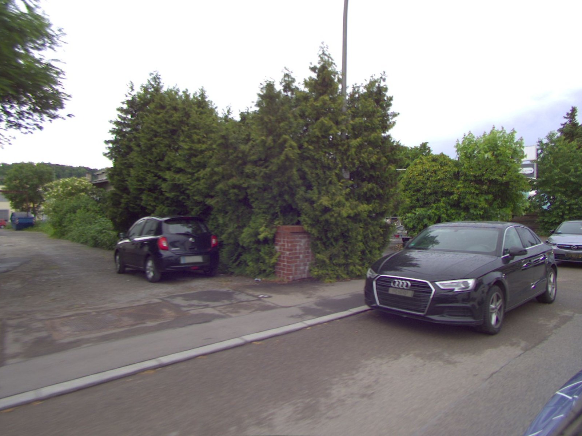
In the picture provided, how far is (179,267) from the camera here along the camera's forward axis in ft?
26.1

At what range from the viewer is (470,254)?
4.93 m

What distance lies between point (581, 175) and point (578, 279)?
2210 centimetres

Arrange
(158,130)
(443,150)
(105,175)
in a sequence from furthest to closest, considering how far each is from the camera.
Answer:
(443,150)
(105,175)
(158,130)

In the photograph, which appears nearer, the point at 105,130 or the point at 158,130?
the point at 158,130

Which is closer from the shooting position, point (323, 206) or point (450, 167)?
point (323, 206)

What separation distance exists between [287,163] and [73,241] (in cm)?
2369

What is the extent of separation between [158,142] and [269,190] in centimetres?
655

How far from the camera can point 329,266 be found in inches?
313

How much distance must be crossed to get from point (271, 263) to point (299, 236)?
2.83 ft

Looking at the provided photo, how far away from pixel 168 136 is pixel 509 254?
1111 centimetres

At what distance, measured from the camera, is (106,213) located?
14699mm

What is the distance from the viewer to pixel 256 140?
285 inches

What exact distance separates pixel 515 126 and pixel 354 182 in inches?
388

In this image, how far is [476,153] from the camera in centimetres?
1535

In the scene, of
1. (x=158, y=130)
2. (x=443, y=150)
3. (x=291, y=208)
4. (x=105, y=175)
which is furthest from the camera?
(x=443, y=150)

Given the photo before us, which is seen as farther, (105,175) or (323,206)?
(105,175)

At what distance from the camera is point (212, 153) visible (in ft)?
33.8

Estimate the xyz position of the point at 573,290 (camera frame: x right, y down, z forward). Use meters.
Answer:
(5.58, 1.39, 7.38)

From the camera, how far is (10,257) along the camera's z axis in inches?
622

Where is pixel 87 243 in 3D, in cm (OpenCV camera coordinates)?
(-1266, 156, 2205)

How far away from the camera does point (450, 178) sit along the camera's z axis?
47.8ft

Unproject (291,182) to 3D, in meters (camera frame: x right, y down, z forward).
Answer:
(0.01, -0.72, 7.49)
